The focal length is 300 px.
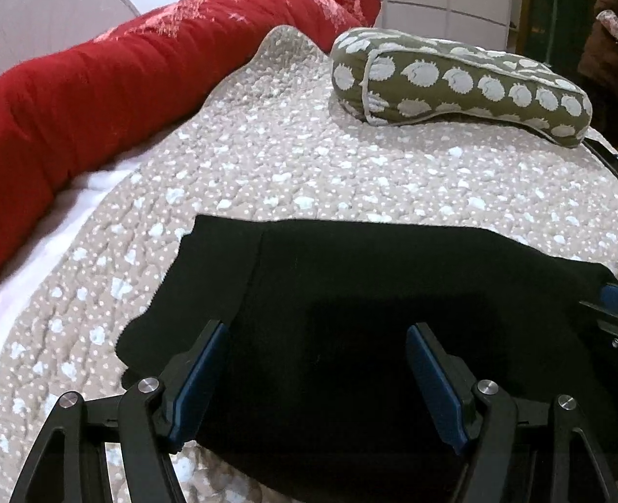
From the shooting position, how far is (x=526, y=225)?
0.201m

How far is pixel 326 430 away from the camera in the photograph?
0.101 m

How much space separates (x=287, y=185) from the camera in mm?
245

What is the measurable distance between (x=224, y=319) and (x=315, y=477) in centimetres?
8.1

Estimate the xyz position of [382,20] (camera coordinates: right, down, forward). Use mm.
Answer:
(476, -1534, 1516)

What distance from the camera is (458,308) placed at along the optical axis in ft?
0.415

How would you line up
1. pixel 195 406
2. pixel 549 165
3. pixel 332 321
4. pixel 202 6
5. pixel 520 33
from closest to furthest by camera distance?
1. pixel 195 406
2. pixel 332 321
3. pixel 549 165
4. pixel 202 6
5. pixel 520 33

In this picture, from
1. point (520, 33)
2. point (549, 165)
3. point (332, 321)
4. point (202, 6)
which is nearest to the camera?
point (332, 321)

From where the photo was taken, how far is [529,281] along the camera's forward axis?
0.432 ft

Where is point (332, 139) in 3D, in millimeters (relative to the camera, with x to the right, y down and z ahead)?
(26, -122, 312)

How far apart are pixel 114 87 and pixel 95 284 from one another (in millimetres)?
235

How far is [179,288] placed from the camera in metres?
0.147

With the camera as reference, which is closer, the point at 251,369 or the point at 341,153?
the point at 251,369

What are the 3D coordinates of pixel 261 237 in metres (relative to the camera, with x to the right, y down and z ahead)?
(-0.026, -0.008, 0.164)

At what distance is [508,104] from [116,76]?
19.00 inches

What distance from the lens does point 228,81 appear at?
1.288ft

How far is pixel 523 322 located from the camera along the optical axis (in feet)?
0.393

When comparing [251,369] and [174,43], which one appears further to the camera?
[174,43]

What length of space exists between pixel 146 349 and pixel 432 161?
0.924ft

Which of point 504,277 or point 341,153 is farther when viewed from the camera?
point 341,153

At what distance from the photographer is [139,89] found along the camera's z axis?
282 millimetres

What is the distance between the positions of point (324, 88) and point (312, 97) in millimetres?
44

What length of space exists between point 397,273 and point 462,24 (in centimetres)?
216.3
